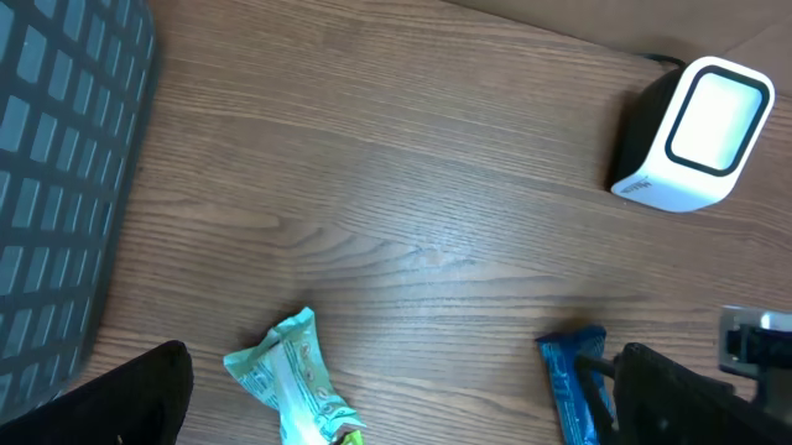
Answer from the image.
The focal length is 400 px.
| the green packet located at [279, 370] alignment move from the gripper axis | Left by 92 mm, down by 168 mm. |
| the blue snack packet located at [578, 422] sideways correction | Right by 35 mm. |
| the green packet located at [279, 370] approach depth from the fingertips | 159 mm. |
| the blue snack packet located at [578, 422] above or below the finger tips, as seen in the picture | Below. |
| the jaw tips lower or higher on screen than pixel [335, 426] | Higher. |
